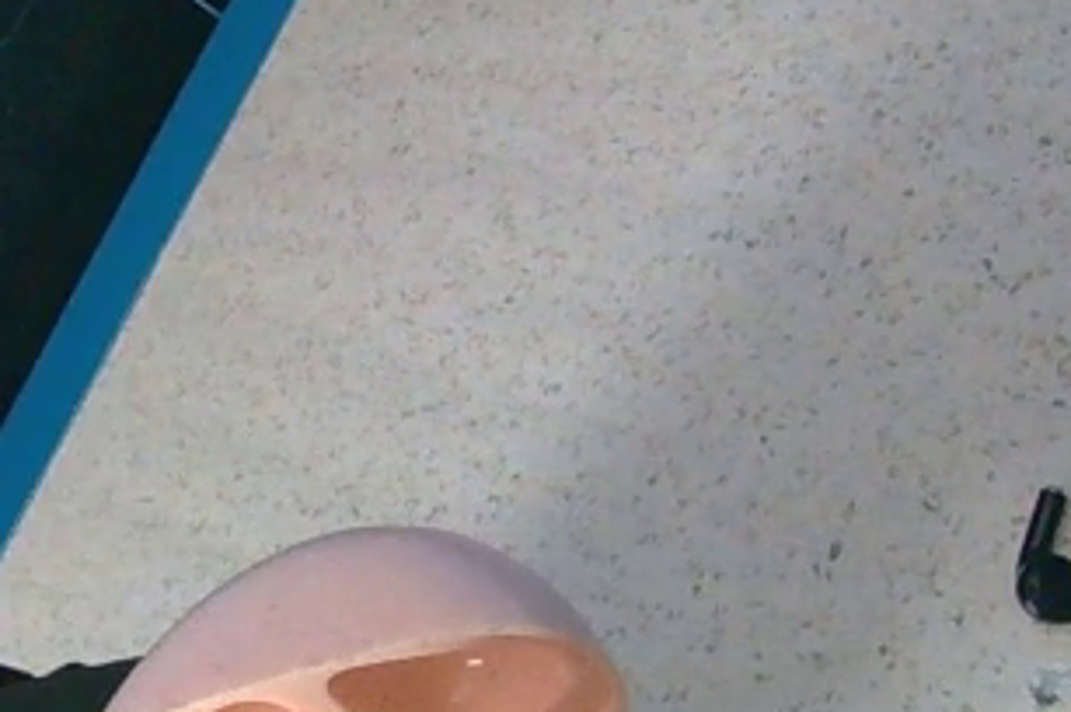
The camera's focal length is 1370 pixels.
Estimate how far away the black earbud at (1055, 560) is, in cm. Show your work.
Physical size ≈ 3.1 cm
Opposite edges: (1055, 490), (1055, 623)
Size in the image = 623 - 490 = 133 px
Depth = focal length × physical size / size in the image = 1370 × 3.1 / 133 = 31.9 cm
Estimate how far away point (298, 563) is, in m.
0.11
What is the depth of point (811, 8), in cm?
45.0
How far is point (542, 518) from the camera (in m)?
0.42
